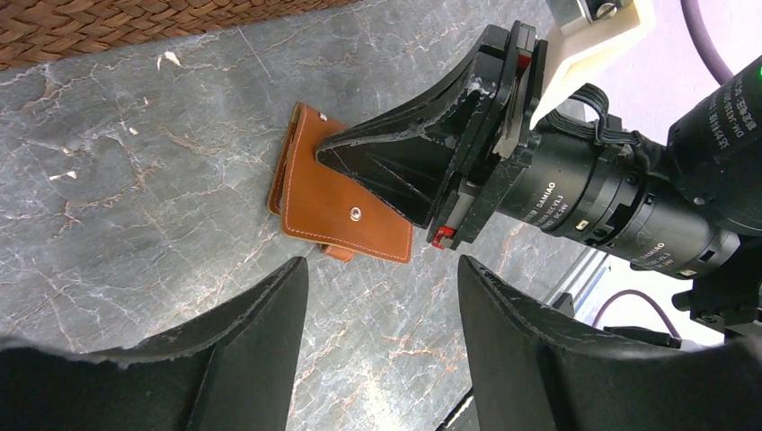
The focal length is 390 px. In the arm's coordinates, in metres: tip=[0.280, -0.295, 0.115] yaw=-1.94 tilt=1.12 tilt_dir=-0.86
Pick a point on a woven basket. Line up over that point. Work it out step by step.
Woven basket: pixel (51, 29)
Going straight down, the gripper lands at: (257, 253)
Offset right in the image: about -0.094 m
Offset up in the image: about 0.083 m
Image right, in the arm's axes = (cos(yaw), sin(yaw)) = (cos(-1.94), sin(-1.94)) = (-0.361, -0.933)
Image up, in the arm's axes = (-sin(yaw), cos(yaw)) = (0.933, -0.361)
Move = offset right * image right + offset up * image up = -0.094 * (-0.361, -0.933) + 0.083 * (0.933, -0.361) = (0.111, 0.058) m
Goal = tip + move = (0.280, -0.295) + (0.111, 0.058) = (0.391, -0.237) m
Distance to move = sqrt(0.111^2 + 0.058^2) = 0.125 m
Lined up before moving (within 0.02 m)? 0.125 >= 0.02, so no
